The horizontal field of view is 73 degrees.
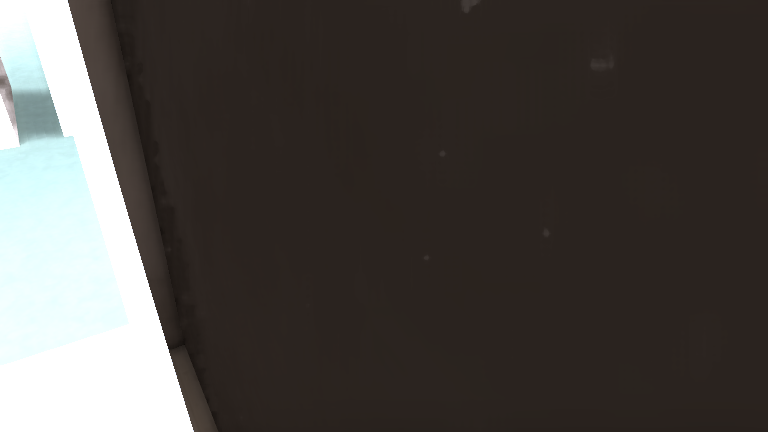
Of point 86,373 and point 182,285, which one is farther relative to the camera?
point 86,373

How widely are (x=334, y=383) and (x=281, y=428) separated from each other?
10.40 inches

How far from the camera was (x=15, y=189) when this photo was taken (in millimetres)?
11884

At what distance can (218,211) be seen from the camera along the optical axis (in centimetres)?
60.7

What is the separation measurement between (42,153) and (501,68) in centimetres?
1568.1

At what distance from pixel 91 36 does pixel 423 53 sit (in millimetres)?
986

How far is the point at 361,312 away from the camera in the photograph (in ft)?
1.039

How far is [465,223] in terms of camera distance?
20.4 centimetres

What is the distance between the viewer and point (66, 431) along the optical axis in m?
1.279

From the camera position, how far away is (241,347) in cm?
70.9

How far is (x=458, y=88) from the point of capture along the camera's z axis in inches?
7.35

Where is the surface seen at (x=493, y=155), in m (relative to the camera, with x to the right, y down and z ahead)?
(0.038, -0.021, 0.180)

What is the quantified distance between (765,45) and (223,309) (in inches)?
29.18

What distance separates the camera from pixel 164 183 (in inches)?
37.98

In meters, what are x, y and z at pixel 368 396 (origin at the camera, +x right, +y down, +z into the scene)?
(-0.010, 0.118, 0.343)

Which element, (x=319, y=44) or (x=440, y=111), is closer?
(x=440, y=111)

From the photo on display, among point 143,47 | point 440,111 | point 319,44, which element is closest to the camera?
point 440,111

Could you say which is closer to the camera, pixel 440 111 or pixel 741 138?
pixel 741 138

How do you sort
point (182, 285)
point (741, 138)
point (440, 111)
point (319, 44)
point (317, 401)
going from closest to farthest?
1. point (741, 138)
2. point (440, 111)
3. point (319, 44)
4. point (317, 401)
5. point (182, 285)

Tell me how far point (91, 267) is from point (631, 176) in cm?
1153.1

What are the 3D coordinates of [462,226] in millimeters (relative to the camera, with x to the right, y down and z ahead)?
(31, 4, 206)

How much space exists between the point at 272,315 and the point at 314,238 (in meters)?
0.188

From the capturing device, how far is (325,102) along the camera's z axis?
0.284 metres
